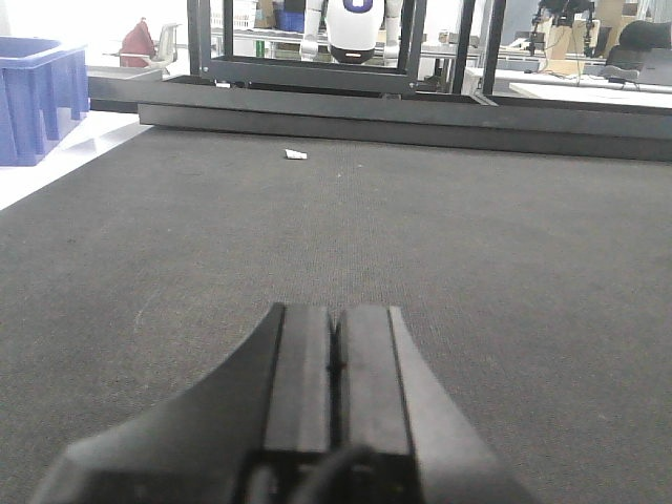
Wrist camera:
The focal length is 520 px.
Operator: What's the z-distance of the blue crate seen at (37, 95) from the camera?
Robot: ~30.9 inches
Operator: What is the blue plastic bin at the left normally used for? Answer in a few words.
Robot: Storing or carrying things
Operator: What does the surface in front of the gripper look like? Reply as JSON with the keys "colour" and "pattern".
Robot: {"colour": "dark grey", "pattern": "plain"}
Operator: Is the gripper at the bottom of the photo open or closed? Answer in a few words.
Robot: Closed, or very nearly
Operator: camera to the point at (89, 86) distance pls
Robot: ~37.5 inches
